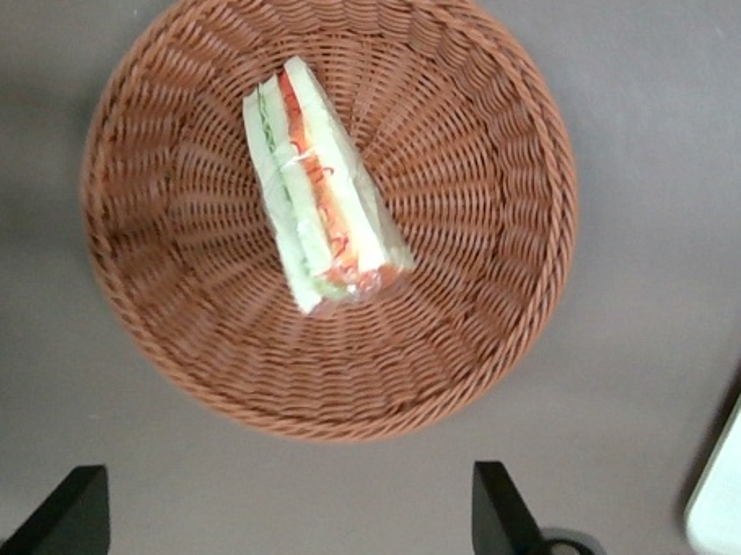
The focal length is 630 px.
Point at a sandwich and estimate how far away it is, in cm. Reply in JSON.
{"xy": [320, 192], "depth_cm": 32.2}
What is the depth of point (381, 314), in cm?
42.9
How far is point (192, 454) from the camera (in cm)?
47.0
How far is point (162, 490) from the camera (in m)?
0.477
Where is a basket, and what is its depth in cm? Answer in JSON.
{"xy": [168, 150], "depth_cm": 40.5}
